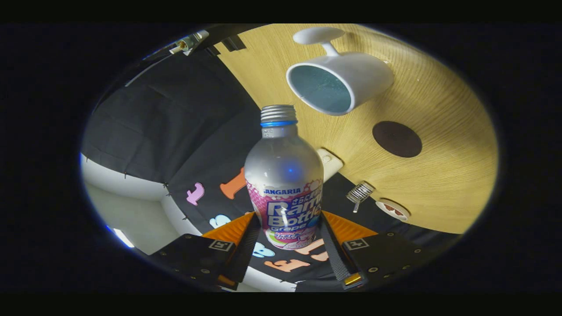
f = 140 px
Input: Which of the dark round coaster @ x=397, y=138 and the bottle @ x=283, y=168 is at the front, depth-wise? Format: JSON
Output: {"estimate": "bottle"}
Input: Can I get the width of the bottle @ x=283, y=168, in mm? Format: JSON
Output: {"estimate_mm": 56}
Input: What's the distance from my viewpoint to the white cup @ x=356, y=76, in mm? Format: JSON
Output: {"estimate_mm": 70}
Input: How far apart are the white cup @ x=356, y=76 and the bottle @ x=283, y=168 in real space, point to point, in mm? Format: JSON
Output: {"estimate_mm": 88}
